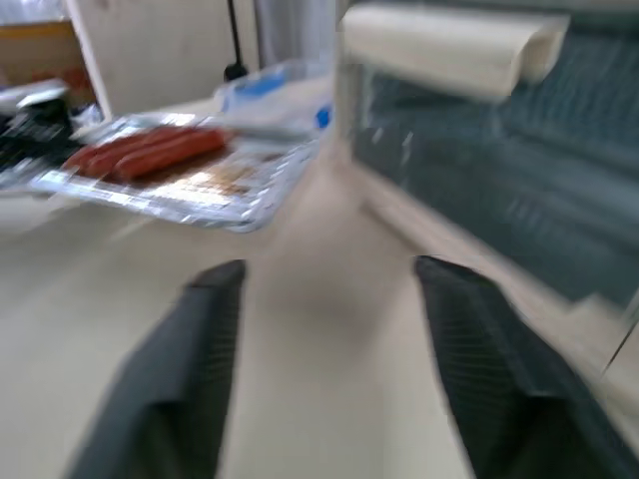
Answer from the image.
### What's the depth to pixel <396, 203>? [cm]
31.5

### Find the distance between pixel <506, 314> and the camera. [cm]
6.9

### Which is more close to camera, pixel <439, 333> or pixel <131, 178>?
pixel <439, 333>

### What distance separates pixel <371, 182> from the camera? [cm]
33.7

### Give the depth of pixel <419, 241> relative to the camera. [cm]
30.4

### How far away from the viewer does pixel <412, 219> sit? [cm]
30.4

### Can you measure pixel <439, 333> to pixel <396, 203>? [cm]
24.0

